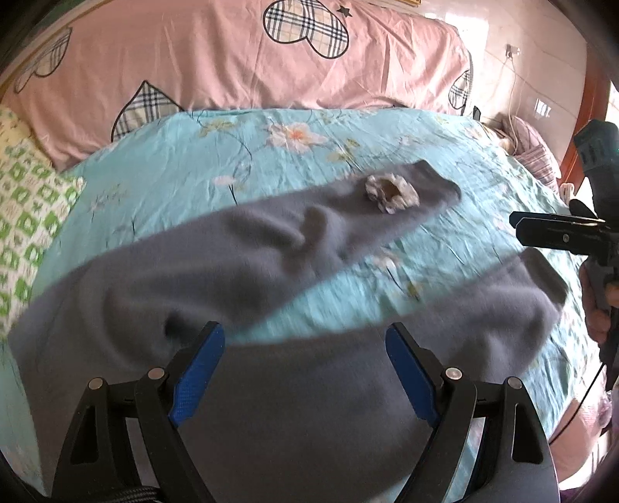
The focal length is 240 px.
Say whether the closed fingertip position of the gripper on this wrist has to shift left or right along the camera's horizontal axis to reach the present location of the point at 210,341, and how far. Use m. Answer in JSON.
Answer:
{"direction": "left", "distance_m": 0.042}

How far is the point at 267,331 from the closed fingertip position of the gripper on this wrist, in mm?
71

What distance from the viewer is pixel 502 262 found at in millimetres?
216

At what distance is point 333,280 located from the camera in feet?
0.745

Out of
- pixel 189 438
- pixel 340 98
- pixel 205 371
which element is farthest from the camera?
pixel 340 98

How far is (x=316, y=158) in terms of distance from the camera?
14.17 inches

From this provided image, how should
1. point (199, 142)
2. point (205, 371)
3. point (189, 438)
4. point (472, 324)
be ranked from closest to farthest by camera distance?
point (205, 371)
point (189, 438)
point (472, 324)
point (199, 142)

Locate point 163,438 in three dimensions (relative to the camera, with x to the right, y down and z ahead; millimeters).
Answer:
(-37, 48, 42)

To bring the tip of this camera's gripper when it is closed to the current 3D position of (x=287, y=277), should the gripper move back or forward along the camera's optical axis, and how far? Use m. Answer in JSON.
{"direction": "forward", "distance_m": 0.076}

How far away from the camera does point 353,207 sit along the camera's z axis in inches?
11.18

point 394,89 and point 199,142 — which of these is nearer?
point 199,142

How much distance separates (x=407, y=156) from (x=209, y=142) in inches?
13.78

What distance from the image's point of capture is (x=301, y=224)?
262 millimetres

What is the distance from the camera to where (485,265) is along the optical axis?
22.3 cm

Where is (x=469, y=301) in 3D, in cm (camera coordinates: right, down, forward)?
(15.1, 3.8, 17.9)

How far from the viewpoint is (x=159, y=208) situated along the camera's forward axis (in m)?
0.274

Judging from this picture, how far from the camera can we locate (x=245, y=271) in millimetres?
204

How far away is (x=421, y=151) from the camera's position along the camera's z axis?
37.9 centimetres

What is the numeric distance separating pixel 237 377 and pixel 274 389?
0.029 metres

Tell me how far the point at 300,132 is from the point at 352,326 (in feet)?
1.185

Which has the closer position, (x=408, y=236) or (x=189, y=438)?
(x=189, y=438)

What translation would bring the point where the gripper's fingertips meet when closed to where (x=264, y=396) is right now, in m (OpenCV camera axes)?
(-0.029, 0.066, 0.022)

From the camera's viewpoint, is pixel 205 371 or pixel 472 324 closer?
pixel 205 371

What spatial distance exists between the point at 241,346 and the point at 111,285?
0.486ft

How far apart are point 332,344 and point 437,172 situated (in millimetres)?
303

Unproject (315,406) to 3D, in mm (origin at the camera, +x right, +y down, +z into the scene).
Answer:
(8, 106, 150)

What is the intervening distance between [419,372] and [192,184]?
0.343m
